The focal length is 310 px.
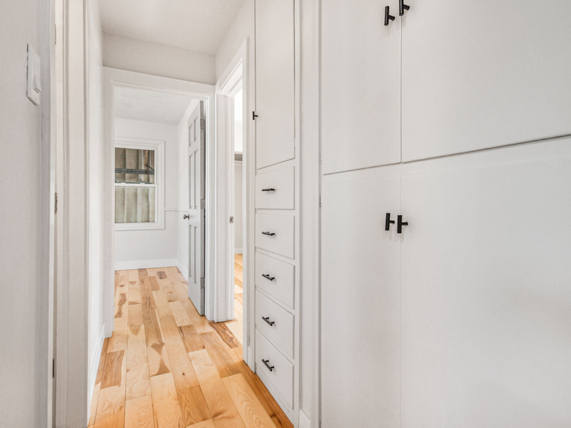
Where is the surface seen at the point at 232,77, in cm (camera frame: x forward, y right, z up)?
(246, -42, 108)

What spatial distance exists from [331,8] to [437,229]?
3.17ft

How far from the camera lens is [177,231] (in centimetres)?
528

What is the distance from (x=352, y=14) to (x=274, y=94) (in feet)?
2.16

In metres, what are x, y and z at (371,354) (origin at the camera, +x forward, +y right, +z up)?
(1.02, 0.28, -0.46)

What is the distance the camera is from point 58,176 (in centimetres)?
142

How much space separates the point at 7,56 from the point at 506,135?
954mm

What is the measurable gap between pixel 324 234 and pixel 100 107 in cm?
216

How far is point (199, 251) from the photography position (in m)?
2.97

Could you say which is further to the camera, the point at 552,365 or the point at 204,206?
the point at 204,206

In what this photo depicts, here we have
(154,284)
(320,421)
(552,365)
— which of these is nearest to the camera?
(552,365)

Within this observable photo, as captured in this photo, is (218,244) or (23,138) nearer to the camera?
(23,138)

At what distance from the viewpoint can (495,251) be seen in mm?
663

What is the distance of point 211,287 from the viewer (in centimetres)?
281

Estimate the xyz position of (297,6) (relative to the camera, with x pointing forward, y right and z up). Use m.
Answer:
(1.42, 0.06, 0.96)

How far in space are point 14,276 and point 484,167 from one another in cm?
98

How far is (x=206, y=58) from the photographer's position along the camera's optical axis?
9.39ft

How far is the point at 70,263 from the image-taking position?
145 cm

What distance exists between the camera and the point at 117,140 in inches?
196

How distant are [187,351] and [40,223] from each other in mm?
1793

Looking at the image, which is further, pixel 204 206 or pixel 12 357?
pixel 204 206

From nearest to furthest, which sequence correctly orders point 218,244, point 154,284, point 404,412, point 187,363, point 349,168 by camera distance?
1. point 404,412
2. point 349,168
3. point 187,363
4. point 218,244
5. point 154,284

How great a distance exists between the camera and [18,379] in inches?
23.8
